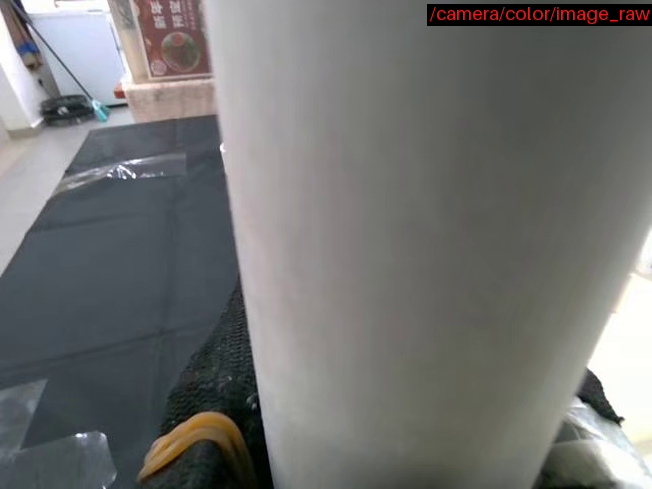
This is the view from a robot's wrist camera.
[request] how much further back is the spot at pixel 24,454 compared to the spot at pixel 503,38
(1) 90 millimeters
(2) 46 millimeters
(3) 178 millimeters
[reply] (3) 178 millimeters
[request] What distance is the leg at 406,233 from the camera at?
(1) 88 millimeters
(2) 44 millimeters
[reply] (2) 44 millimeters
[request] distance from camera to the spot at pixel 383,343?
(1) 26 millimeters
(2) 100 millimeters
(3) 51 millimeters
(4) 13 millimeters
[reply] (3) 51 millimeters
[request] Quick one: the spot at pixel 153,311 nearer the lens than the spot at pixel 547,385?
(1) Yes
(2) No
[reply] (2) No
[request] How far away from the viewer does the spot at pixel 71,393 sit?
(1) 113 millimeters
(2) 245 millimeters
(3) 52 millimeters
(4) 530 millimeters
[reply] (2) 245 millimeters
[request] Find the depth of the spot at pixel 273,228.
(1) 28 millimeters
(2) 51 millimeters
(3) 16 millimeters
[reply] (2) 51 millimeters
